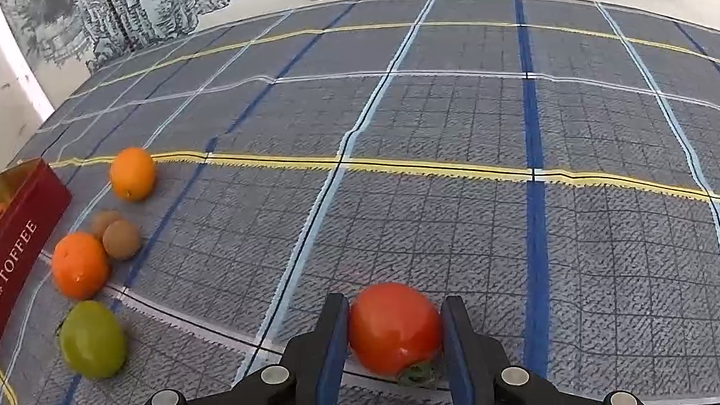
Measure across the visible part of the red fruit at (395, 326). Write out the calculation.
Physical size: about 3.1 cm
Edge pixels: (395, 282), (395, 377)
Apparent size = 377 - 282 = 95 px
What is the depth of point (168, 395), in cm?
6.4
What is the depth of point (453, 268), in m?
0.149
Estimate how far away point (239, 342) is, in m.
0.139
